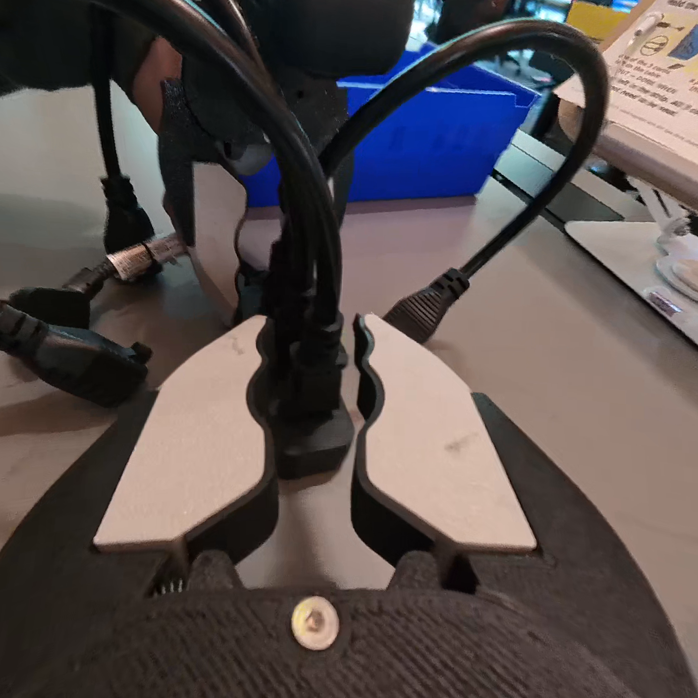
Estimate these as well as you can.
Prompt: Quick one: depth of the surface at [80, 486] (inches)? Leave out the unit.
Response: 2.7

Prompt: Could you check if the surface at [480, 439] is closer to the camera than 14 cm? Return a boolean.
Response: true

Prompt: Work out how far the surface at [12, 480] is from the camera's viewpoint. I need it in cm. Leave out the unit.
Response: 15.8

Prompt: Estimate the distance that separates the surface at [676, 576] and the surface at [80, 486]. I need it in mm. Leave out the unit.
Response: 247

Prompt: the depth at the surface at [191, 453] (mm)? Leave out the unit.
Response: 76

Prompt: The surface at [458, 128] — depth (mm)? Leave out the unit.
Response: 372

